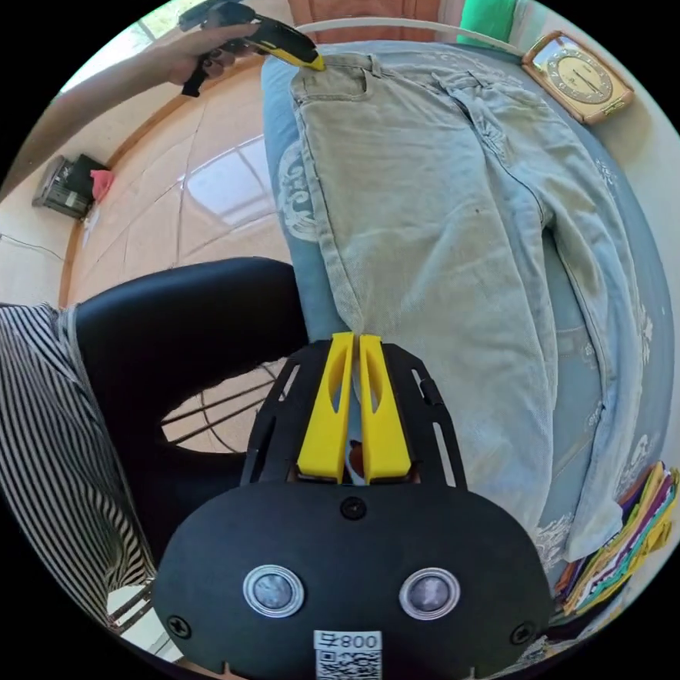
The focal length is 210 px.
Where along the depth axis is pixel (364, 182), counting from the camera in centimetres? Digits only. Answer: 20.0
How much distance lies between pixel (438, 172) and pixel (242, 286), point to point in centimetres? Digits only. Answer: 26.1
Based on this photo, what's the distance between pixel (364, 182) and pixel (381, 161) in centimetres? Digits only. Answer: 4.0
delta depth pixel (190, 258) vs pixel (438, 172) in centimetres? Digits only. Answer: 64.9
Camera distance of pixel (337, 169) in centimetres? Digits only. Answer: 20.0
If I'm looking through this camera, how far away is pixel (242, 286) in centimetres? Digits only. Answer: 22.5
depth from camera for pixel (381, 161)
Use centimetres. Digits only. Answer: 19.7
